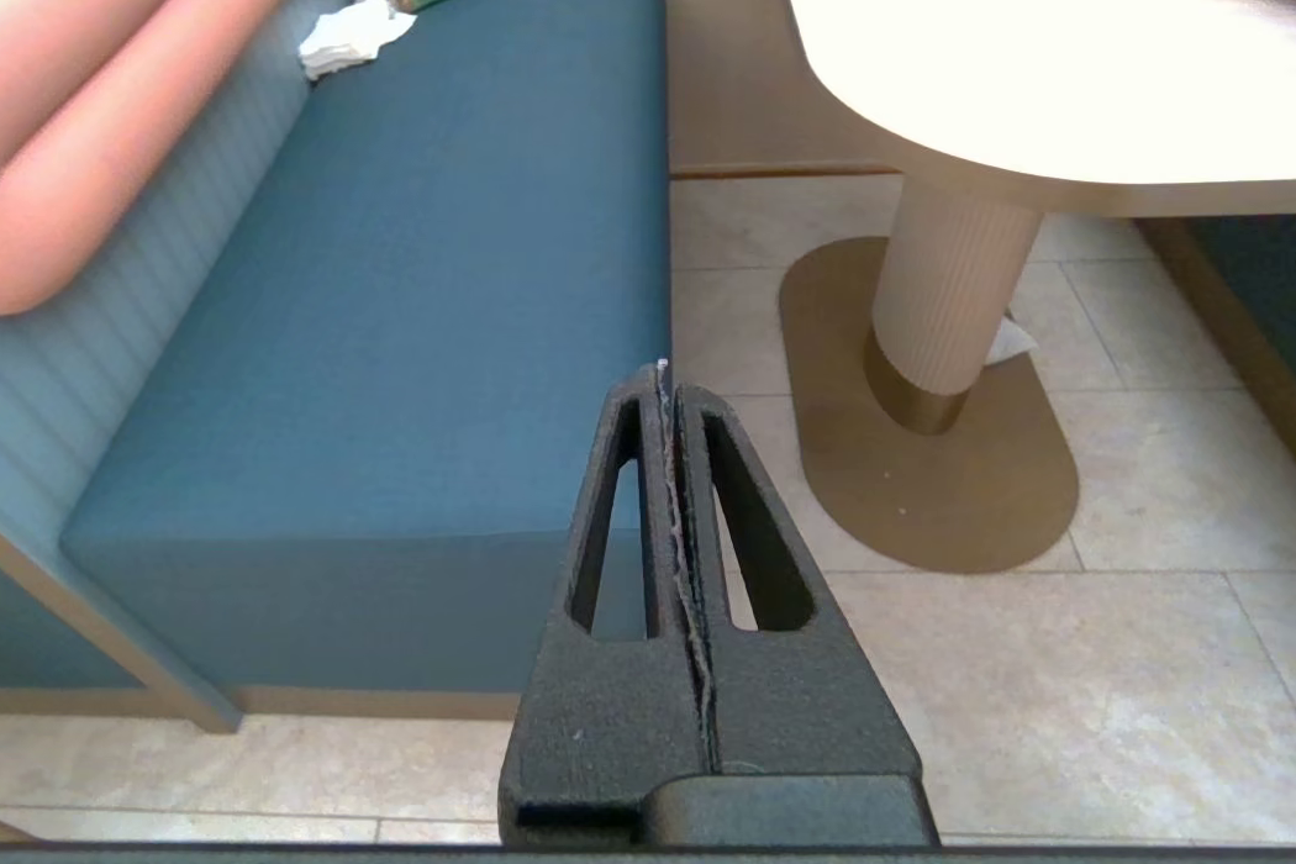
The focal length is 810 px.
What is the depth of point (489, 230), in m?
0.85
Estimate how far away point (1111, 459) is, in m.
1.13
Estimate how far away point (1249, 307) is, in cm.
117.4
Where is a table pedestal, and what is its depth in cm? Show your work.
Position in the image: (934, 448)
Opposite edges: (902, 199), (953, 571)
Size in the image = √((953 - 902)² + (571 - 199)²) = 375 px
Actual size ≈ 48.6 cm
Depth = focal length · actual size / size in the image = 810 · 48.6 / 375 = 105.0 cm
